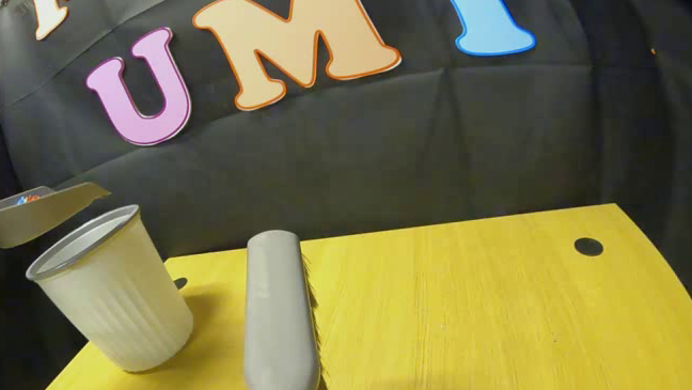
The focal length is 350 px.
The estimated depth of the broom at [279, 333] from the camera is 0.123 metres.
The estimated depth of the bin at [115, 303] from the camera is 0.324 metres.
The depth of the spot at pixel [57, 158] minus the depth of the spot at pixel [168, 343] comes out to 0.324 metres.
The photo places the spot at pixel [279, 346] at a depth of 0.117 metres.
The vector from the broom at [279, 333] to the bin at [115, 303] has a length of 0.333 metres.
